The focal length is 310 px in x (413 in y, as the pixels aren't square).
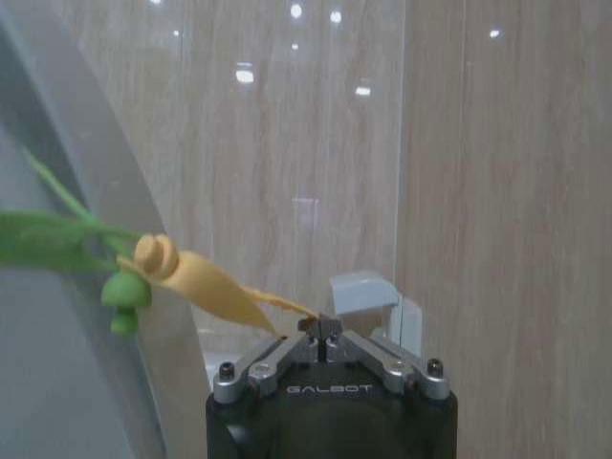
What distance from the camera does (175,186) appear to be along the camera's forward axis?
615 mm

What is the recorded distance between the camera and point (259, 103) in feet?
2.01

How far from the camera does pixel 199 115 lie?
61.1 cm

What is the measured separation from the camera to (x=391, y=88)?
618 mm

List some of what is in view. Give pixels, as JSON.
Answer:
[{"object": "yellow band", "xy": [206, 286]}, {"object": "lid", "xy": [97, 287]}]

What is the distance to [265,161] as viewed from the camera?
0.62 meters

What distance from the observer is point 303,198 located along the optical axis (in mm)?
620

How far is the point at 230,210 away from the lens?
2.033 ft

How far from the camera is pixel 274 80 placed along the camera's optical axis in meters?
0.61

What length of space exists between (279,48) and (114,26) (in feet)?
1.07

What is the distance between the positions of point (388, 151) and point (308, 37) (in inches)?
9.19

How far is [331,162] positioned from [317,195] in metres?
0.06

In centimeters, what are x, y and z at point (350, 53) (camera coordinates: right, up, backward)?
(8.0, 27.1, -61.3)

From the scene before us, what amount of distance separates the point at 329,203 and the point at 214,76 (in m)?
0.29

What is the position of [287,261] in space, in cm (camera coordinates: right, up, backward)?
(-4.6, -4.1, -62.2)
